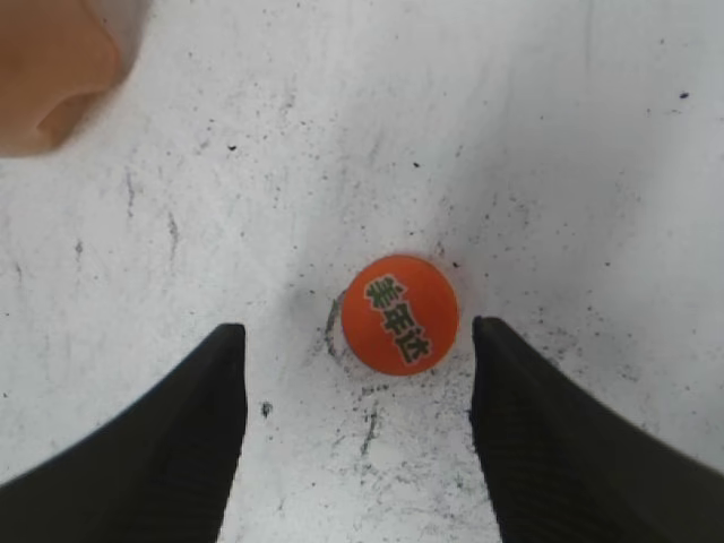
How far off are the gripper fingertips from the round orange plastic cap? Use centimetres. Distance is 1.8 centimetres.
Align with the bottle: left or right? Pretty sure it's left.
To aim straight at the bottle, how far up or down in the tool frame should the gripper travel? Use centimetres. Looks like 6.1 centimetres up.
